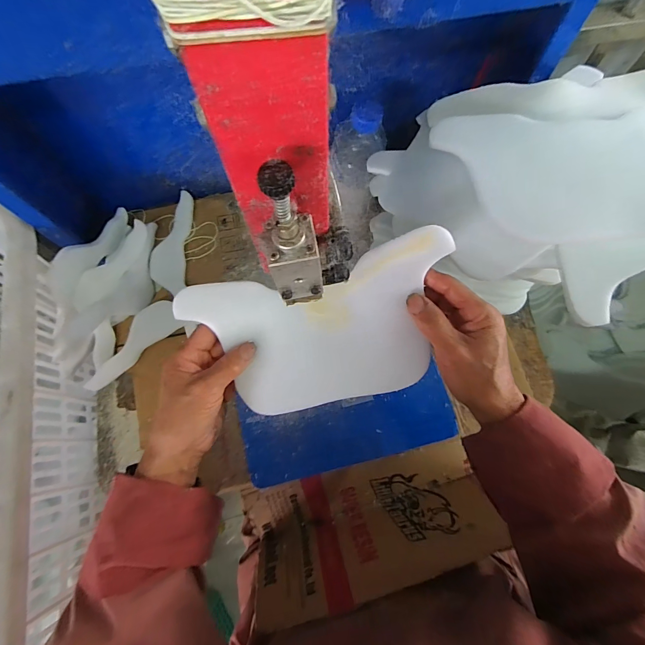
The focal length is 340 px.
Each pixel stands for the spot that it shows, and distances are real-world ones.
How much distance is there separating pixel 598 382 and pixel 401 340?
71.2 cm

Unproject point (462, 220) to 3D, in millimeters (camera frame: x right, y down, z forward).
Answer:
(133, -97, 324)

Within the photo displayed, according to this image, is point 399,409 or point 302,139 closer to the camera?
point 302,139

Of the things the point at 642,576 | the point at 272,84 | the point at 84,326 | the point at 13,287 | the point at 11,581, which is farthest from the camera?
the point at 84,326

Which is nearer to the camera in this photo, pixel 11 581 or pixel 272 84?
pixel 272 84

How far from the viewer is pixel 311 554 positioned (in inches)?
17.79

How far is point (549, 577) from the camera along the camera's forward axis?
29.5 centimetres

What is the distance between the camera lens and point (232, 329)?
0.335m

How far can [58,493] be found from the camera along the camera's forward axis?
461 millimetres

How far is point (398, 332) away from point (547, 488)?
18.1 centimetres

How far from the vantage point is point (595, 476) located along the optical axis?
0.911 feet

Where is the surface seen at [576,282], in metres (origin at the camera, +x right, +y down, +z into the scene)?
(0.231, -0.036, 0.312)

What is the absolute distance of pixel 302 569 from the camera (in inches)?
17.03

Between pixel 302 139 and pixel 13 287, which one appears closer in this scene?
pixel 302 139

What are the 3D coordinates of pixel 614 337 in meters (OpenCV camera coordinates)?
(0.659, 0.034, 0.774)

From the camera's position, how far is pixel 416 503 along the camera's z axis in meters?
0.502

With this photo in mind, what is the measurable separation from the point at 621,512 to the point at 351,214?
49.6cm

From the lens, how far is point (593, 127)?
316mm

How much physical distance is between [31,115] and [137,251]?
201mm

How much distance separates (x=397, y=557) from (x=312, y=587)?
108 millimetres

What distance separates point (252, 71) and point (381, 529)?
515 millimetres

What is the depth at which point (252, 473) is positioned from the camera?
1.549 feet

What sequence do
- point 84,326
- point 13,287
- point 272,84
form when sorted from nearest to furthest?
point 272,84, point 13,287, point 84,326
